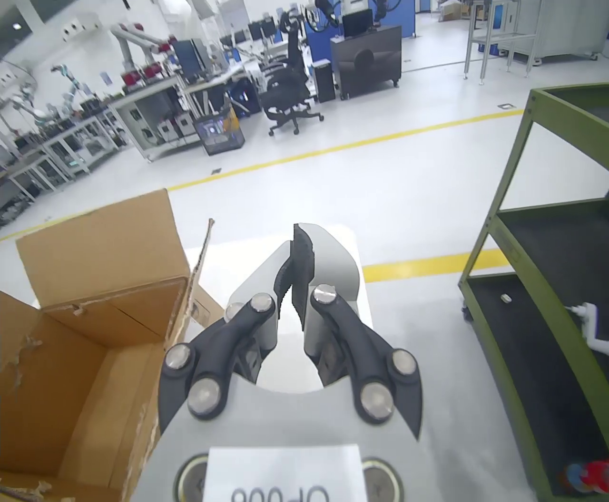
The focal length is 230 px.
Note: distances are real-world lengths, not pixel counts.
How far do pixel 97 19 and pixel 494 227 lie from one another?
758.2 cm

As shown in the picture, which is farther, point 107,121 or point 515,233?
point 107,121

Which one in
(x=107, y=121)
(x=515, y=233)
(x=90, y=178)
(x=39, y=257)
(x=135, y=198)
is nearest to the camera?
(x=135, y=198)

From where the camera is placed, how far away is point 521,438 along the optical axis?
509 mm

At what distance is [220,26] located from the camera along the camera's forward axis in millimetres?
4267

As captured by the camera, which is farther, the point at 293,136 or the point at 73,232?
the point at 293,136

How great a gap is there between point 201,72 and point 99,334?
3.259m

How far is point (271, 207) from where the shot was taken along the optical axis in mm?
1767

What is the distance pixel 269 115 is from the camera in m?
2.738

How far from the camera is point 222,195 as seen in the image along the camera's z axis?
82.96 inches

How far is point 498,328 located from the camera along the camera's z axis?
0.705 m

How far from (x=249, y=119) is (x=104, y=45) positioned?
4127 millimetres

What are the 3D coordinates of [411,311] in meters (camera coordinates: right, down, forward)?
(0.505, 0.277, 0.946)

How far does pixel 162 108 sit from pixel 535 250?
13.589 feet

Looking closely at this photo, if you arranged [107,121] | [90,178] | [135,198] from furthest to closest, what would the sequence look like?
[107,121], [90,178], [135,198]

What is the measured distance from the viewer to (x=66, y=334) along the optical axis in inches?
15.46

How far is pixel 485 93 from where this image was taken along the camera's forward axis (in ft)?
7.175

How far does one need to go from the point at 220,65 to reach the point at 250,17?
2.298m

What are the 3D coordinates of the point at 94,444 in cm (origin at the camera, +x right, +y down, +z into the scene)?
(-31.8, 32.0, 34.0)

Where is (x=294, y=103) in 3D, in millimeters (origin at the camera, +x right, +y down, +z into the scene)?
(25, -1689, 2627)

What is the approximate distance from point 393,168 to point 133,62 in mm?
3932

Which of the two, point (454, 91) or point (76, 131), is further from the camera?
point (76, 131)

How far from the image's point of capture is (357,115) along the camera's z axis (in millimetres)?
2575
